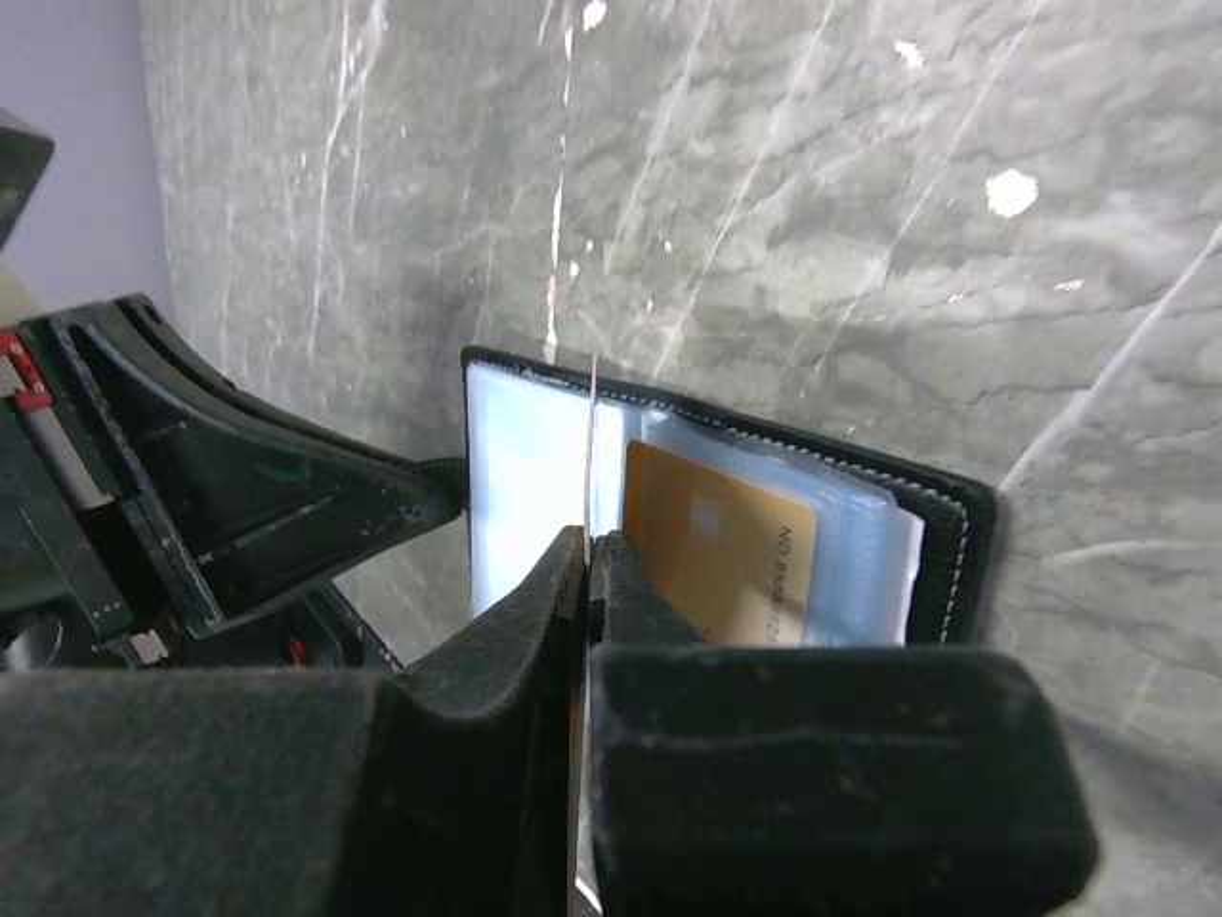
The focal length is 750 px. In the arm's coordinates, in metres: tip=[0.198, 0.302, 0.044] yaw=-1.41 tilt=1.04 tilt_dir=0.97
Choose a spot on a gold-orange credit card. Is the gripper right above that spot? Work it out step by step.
Gold-orange credit card: at (722, 545)
Where the gripper would land: (693, 514)
Error right in the picture ≈ 0.010 m
Error up in the picture ≈ -0.004 m
Picture right, in the arm's axes = (cos(yaw), sin(yaw)) = (cos(-1.41), sin(-1.41)) = (0.160, -0.987)
Picture up, in the arm's axes = (-sin(yaw), cos(yaw)) = (0.987, 0.160)
Move = error right * picture right + error up * picture up = 0.010 * (0.160, -0.987) + (-0.004) * (0.987, 0.160) = (-0.002, -0.011) m
Target = tip + move = (0.198, 0.302) + (-0.002, -0.011) = (0.196, 0.291) m
Length of the move = sqrt((-0.002)^2 + (-0.011)^2) = 0.011 m
Lined up (within 0.02 m)? 0.011 < 0.02, so yes
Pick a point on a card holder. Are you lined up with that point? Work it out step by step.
Card holder: at (923, 520)
Where the gripper would land: (693, 514)
Error right in the picture ≈ 0.049 m
Error up in the picture ≈ 0.011 m
Picture right, in the arm's axes = (cos(yaw), sin(yaw)) = (cos(-1.41), sin(-1.41)) = (0.160, -0.987)
Picture up, in the arm's axes = (-sin(yaw), cos(yaw)) = (0.987, 0.160)
Move = error right * picture right + error up * picture up = 0.049 * (0.160, -0.987) + 0.011 * (0.987, 0.160) = (0.019, -0.047) m
Target = tip + move = (0.198, 0.302) + (0.019, -0.047) = (0.217, 0.255) m
Length of the move = sqrt(0.019^2 + (-0.047)^2) = 0.051 m
Lined up (within 0.02 m)? 0.051 >= 0.02, so no
